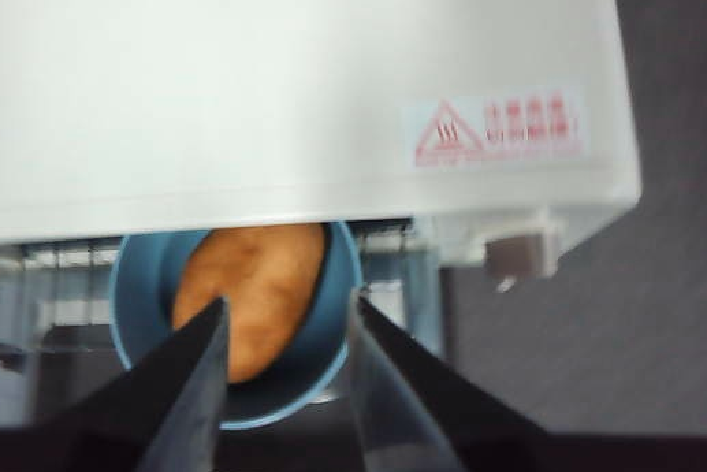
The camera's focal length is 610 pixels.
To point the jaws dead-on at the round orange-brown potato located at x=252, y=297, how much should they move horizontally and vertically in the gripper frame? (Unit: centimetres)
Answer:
The gripper should go 1.9 centimetres left and 6.9 centimetres down.
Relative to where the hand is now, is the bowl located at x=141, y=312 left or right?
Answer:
Easy: left.
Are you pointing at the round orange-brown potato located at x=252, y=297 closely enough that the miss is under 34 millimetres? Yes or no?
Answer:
No.
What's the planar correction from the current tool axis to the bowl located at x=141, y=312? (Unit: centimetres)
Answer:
To center the bowl located at x=141, y=312 on the tool axis, the gripper moves 7.4 centimetres left and 9.1 centimetres down.
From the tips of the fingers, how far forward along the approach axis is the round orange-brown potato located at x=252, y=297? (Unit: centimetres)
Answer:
12.1 centimetres more.
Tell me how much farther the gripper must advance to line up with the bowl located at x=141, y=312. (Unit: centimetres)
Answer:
Roughly 14.4 centimetres ahead of the tips.
